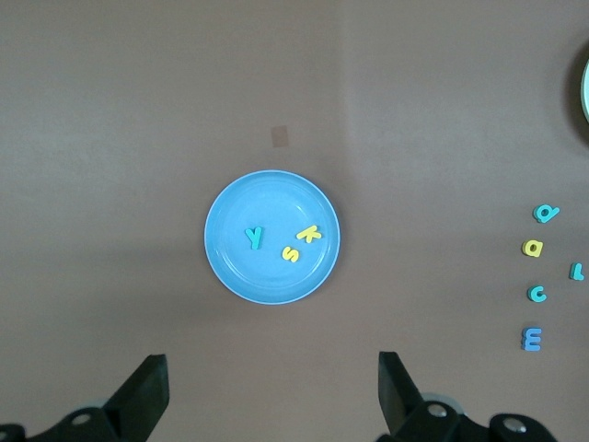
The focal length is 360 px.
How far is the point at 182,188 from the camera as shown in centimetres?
53.4

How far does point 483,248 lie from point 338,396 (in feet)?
1.068

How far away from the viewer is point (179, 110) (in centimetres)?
52.1

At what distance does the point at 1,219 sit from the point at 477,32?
0.759 m

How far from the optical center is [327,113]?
0.520 m

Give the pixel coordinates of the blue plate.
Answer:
(240, 206)

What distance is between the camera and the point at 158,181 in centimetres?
53.3

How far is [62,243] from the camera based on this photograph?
1.783 ft

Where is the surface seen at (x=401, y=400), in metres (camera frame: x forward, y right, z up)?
(0.115, 0.034, -0.057)

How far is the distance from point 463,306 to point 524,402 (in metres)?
0.193

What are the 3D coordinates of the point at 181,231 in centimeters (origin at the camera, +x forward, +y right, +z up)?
(54.1, -17.5, -1.0)

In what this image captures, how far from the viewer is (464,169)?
529 mm

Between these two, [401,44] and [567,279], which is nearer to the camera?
[401,44]

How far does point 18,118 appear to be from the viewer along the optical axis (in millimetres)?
523

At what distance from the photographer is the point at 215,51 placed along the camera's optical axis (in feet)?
1.676

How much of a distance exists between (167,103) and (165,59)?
0.205 feet

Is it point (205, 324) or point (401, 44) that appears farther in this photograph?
point (205, 324)
